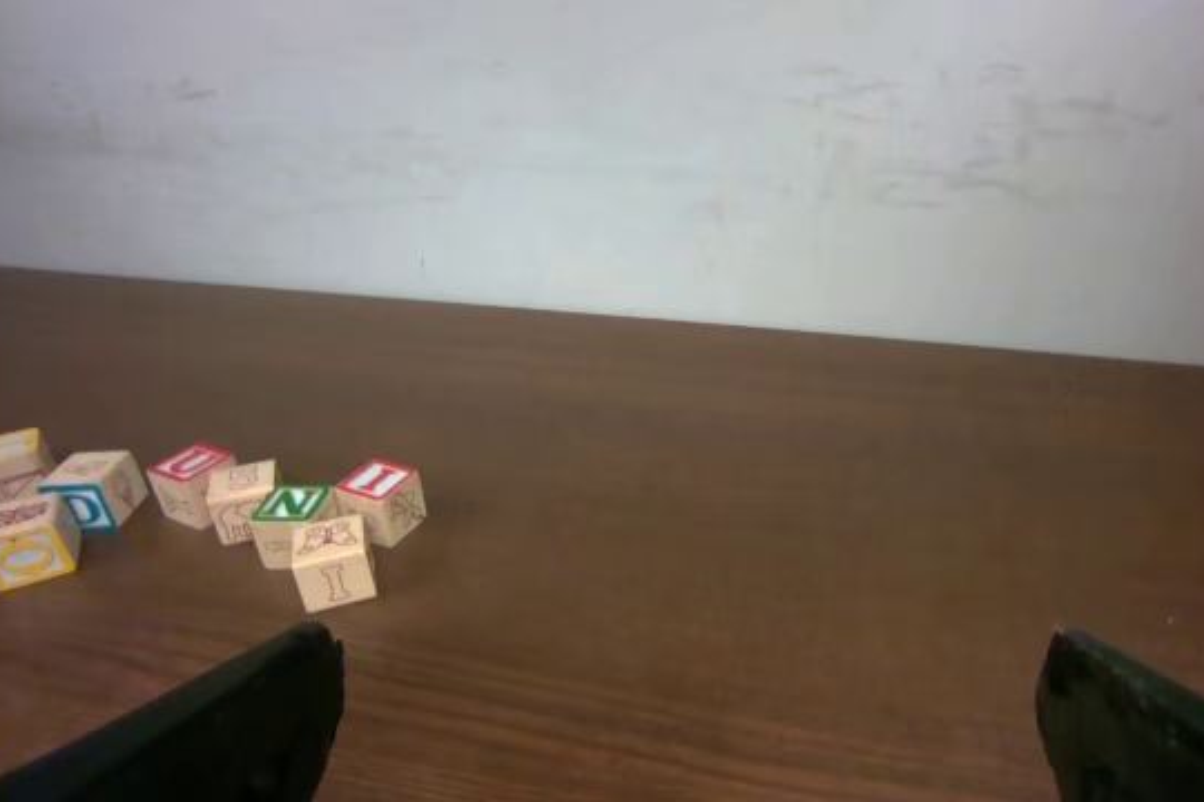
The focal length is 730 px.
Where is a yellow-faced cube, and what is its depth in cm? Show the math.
Location: (32, 535)
Opposite edges: (16, 499), (39, 581)
Span in pixels = √((39 - 16)² + (581 - 499)²) = 85 px
Real span ≈ 4.1 cm
Depth = focal length · real span / span in pixels = 730 · 4.1 / 85 = 35.2 cm
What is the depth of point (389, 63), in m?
0.578
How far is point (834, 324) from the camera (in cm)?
62.3
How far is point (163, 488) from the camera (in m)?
0.376
